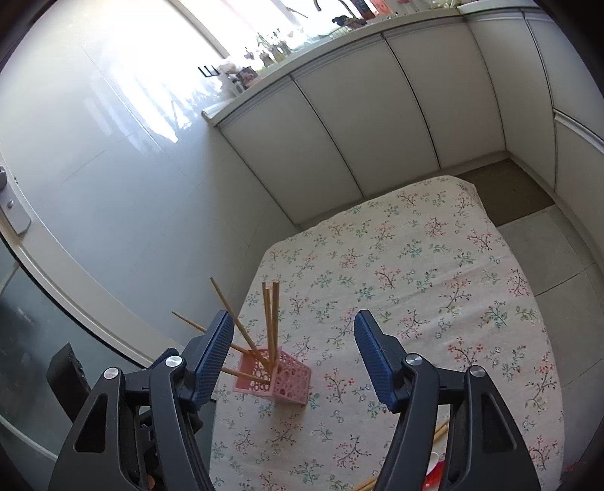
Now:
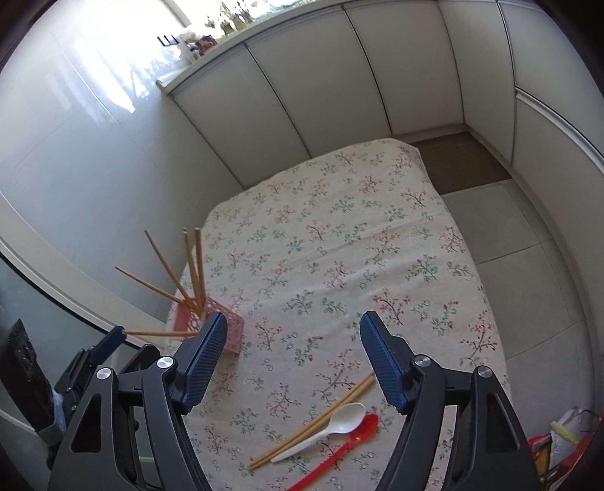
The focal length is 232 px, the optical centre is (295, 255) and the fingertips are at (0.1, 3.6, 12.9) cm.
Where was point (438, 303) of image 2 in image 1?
[507, 349]
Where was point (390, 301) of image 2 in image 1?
[464, 351]
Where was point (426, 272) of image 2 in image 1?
[496, 318]
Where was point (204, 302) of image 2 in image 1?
[276, 356]
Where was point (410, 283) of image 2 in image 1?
[483, 330]
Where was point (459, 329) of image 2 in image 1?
[525, 372]
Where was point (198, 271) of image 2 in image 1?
[273, 326]
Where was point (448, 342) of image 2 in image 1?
[516, 386]
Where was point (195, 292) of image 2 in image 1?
[269, 347]
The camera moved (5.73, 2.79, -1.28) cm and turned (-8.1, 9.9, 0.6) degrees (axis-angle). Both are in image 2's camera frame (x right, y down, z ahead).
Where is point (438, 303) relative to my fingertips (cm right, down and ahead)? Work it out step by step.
Match in image 1: (507, 349)
Lens distortion: too large to triangulate
Estimated depth: about 27.2 cm
Right of the camera: about 19.8 cm
Down from the camera: about 6.7 cm
From the fingertips = (right, down, depth) - fingertips = (19.8, 6.7, 27.2) - (0.1, 3.6, 12.9) = (19.7, 3.1, 14.3) cm
Is that point where the fingertips would close? no
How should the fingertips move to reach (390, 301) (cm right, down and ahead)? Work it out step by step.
Match in image 1: (464, 351)
Lens distortion: too large to triangulate
Estimated depth: about 30.8 cm
Right of the camera: about 13.7 cm
Down from the camera: about 6.7 cm
From the fingertips = (right, down, depth) - fingertips = (13.7, 6.7, 30.8) - (0.1, 3.6, 12.9) = (13.6, 3.1, 17.9) cm
Is that point where the fingertips would close? no
